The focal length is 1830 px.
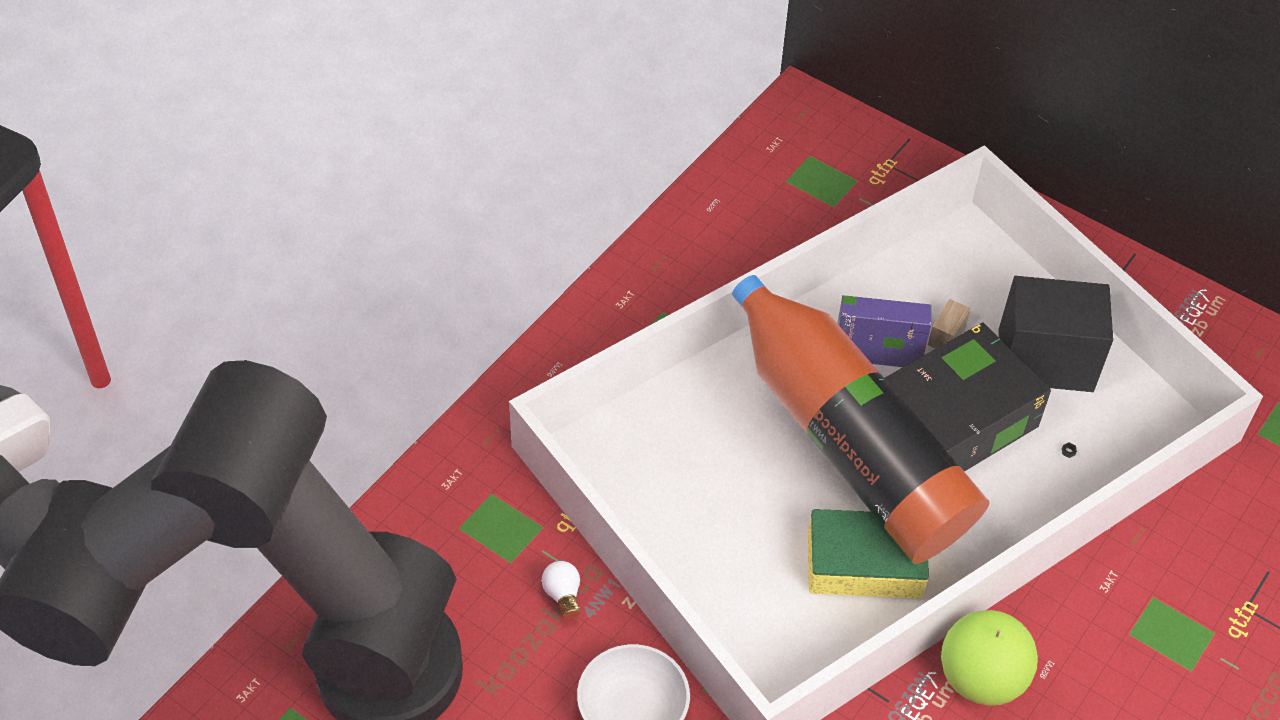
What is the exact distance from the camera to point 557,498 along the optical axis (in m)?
1.737

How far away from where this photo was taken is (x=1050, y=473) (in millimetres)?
1777

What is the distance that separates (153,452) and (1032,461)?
4.200 ft

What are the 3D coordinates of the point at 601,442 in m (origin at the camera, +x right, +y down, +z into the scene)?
(-0.038, 0.081, 1.786)

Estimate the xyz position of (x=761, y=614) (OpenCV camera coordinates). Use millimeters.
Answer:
(111, 233, 1674)

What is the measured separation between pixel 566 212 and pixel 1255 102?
126.3 cm

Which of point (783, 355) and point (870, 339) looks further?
point (870, 339)

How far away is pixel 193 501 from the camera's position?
1.371 m

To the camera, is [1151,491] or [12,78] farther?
[12,78]

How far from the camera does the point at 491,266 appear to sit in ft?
8.961

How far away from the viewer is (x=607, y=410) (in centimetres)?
181.0

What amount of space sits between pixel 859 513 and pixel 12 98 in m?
1.808

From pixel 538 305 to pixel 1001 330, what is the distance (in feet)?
3.199

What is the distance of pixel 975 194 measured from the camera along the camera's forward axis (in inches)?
77.97

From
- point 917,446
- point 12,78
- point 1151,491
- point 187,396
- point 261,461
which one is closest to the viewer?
point 261,461

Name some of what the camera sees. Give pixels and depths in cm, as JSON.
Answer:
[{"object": "block", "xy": [949, 323], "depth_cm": 184.8}, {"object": "bottle", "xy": [860, 423], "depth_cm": 164.3}]

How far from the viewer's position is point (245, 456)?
1.353 m

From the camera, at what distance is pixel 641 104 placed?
294.7 cm
